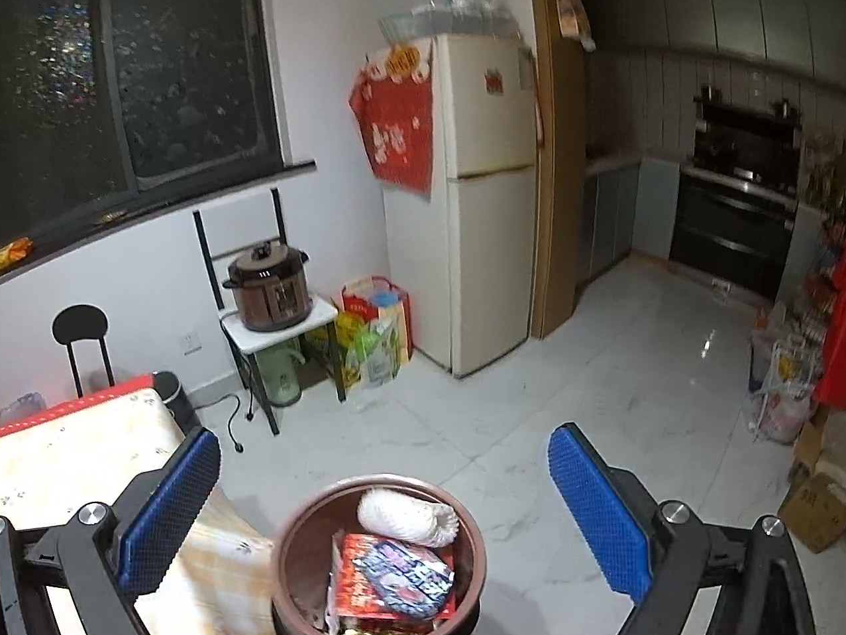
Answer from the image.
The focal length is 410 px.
Which side of the frame should the arm head for if it wants to touch the pressure cooker @ (267, 278): left or right? Left.
Measuring sideways from the pressure cooker @ (267, 278), which edge of the frame, right or left, could a ruler reach in the shortest distance? Left.
